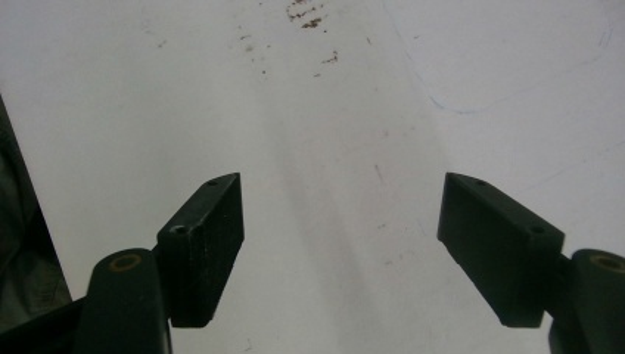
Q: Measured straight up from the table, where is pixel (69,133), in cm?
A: 0.0 cm.
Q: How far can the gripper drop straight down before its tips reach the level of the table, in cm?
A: 12.5 cm.
